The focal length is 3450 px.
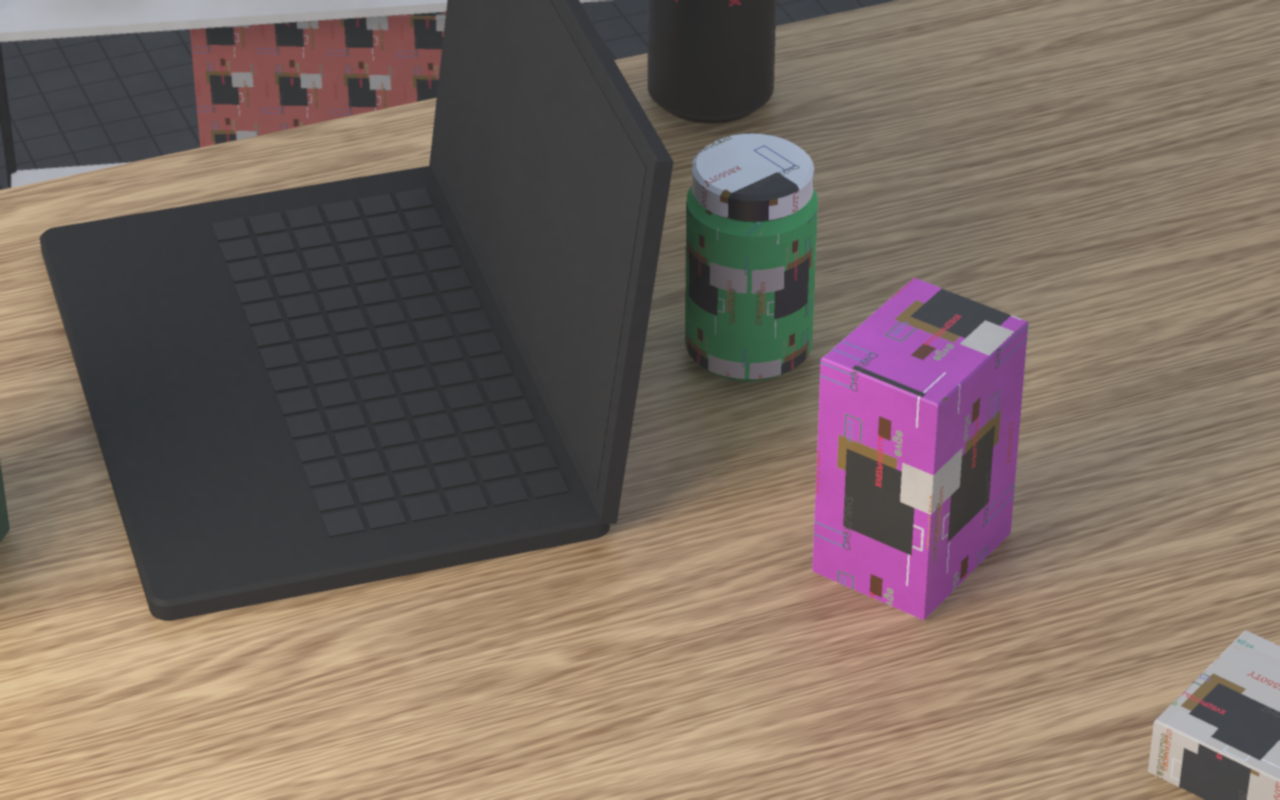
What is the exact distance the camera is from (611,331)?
151.7 cm

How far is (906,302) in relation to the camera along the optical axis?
4.933 ft

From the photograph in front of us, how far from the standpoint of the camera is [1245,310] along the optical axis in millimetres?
1705

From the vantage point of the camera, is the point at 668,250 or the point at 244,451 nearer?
the point at 244,451

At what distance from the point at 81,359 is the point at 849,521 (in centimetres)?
39.2

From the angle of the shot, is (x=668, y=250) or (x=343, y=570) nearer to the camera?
(x=343, y=570)

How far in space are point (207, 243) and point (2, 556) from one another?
24.4 centimetres

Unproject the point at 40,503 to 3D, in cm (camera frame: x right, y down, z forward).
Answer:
(-27.4, 4.7, 158.0)

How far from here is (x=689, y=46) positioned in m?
1.811

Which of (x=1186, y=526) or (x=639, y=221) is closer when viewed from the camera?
(x=639, y=221)

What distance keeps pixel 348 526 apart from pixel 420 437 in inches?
2.88

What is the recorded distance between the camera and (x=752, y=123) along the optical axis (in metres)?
1.844

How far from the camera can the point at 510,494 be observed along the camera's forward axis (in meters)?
1.565

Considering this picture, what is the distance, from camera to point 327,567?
1.525 metres

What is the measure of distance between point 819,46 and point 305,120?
824mm

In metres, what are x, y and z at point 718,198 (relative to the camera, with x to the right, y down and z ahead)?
(0.036, -0.093, 1.596)

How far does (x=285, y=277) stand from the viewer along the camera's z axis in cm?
170.4
